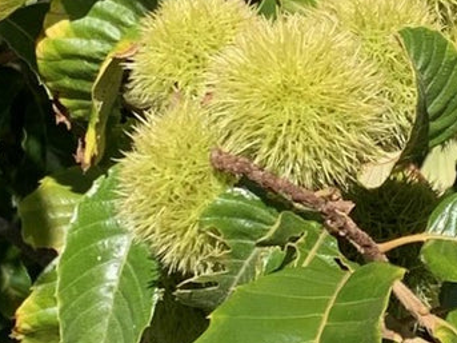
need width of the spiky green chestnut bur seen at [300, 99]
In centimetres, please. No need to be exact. 6
